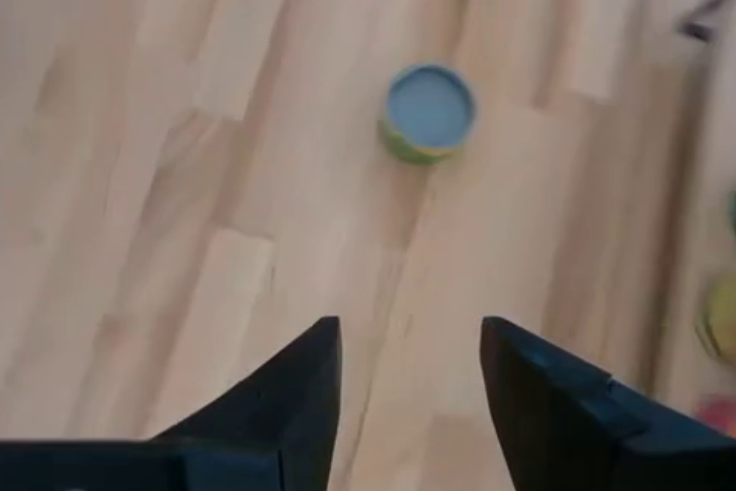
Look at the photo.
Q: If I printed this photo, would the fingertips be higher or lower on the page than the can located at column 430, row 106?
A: lower
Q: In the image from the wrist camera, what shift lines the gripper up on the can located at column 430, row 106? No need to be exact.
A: right by 3 cm; up by 2 cm
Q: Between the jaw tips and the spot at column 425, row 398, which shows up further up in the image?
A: the jaw tips
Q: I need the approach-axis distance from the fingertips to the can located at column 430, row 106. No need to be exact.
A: 28 cm
